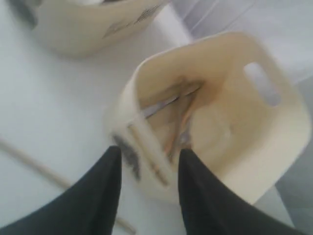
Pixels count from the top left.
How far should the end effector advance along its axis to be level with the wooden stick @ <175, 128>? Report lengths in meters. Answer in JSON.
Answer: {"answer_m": 0.249}
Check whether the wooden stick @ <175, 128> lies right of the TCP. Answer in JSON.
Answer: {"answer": true}
